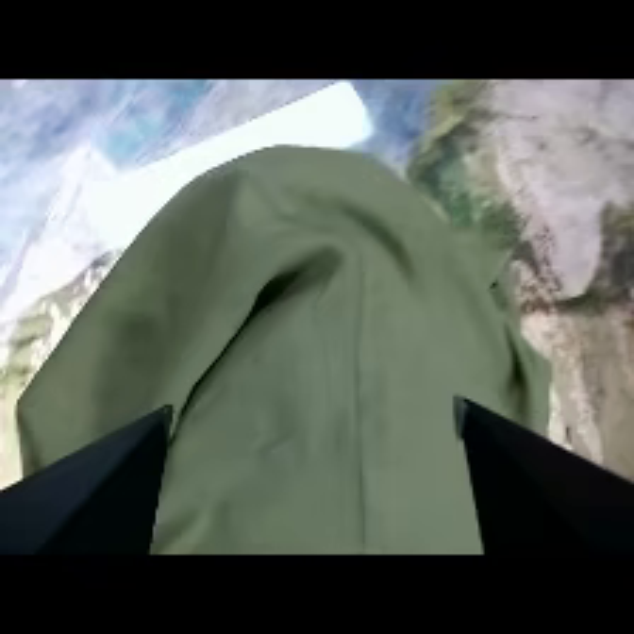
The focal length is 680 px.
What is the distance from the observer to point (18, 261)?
0.395m

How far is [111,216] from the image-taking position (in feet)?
1.335

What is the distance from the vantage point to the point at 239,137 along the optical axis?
1.397ft

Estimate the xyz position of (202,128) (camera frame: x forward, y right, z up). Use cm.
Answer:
(42.4, -5.8, 12.4)

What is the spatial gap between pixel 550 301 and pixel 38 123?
330mm

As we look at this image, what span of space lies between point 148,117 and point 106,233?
79 millimetres

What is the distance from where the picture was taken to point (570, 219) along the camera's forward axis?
43.2 centimetres

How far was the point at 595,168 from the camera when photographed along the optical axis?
17.42 inches

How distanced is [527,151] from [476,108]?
0.142ft

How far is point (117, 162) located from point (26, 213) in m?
0.061

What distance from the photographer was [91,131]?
0.414 metres

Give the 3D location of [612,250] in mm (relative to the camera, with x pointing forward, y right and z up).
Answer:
(429, 200, 49)

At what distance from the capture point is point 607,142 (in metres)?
0.449

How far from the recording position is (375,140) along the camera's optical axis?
43.6cm

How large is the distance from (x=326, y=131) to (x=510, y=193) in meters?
0.124

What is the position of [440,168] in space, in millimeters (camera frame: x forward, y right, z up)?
(433, 92, 102)

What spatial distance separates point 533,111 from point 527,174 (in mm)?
46

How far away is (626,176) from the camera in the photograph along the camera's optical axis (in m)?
0.443
